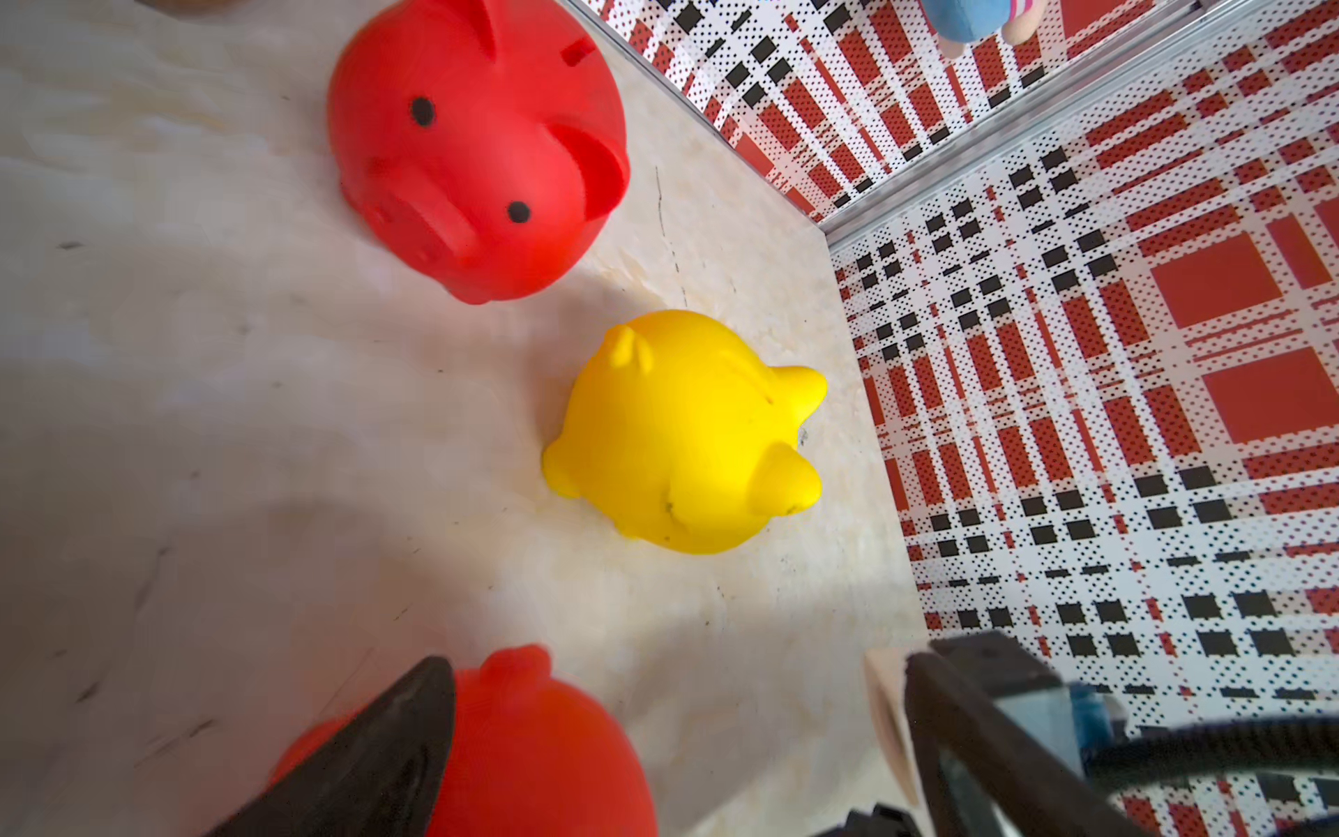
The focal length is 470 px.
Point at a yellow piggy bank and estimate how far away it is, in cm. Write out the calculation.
Position in the image: (681, 428)
Edges: (576, 380), (816, 501)
Span in the image = sqrt((816 - 576)**2 + (501 - 380)**2) = 269 px
Physical span ~ 11.5 cm
Distance = focal length * physical span / span in the image = 470 * 11.5 / 269 = 20.1 cm
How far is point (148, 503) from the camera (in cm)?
13.4
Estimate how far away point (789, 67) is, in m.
0.52
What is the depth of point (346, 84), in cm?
15.2
